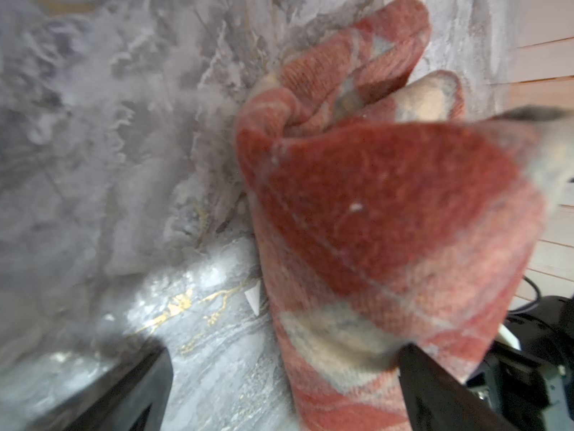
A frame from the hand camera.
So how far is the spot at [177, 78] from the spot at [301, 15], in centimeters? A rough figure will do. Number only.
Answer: 6
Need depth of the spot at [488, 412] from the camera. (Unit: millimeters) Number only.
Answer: 61
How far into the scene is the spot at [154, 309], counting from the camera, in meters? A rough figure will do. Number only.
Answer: 0.09
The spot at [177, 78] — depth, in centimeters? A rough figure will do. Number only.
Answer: 8
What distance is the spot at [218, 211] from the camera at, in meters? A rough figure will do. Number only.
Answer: 0.10
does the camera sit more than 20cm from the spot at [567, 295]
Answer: yep
